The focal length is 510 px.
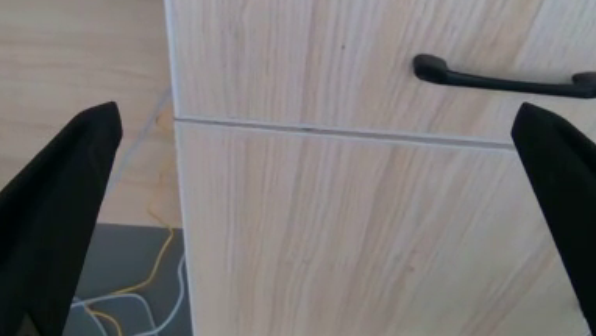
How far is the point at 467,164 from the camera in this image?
1.274 feet

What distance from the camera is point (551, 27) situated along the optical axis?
30.4 cm

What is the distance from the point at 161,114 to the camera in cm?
100.0

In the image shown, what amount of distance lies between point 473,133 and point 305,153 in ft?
0.386

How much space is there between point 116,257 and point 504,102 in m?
1.032

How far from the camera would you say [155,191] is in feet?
3.842

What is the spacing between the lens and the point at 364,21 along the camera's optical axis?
0.301 m

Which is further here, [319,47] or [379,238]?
[379,238]

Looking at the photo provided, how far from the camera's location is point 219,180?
405mm

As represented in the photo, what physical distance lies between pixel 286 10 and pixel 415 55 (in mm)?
84

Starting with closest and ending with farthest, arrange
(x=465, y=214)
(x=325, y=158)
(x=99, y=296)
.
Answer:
(x=325, y=158)
(x=465, y=214)
(x=99, y=296)

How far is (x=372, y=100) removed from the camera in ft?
1.131

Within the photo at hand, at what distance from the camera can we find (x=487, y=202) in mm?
420

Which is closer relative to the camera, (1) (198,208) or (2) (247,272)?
(1) (198,208)

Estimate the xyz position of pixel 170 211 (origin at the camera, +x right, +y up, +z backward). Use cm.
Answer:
(-29.4, -10.1, -121.4)

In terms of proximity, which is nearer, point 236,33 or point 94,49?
point 236,33

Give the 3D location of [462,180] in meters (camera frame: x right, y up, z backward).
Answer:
(0.124, -0.009, -0.402)

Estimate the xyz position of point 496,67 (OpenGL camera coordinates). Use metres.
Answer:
(0.122, 0.061, -0.324)

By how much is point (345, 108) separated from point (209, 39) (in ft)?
0.328

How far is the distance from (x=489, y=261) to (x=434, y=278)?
52 mm

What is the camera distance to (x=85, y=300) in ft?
3.711

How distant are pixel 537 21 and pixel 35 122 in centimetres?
98.2

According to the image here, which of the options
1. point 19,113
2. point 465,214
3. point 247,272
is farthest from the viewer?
point 19,113
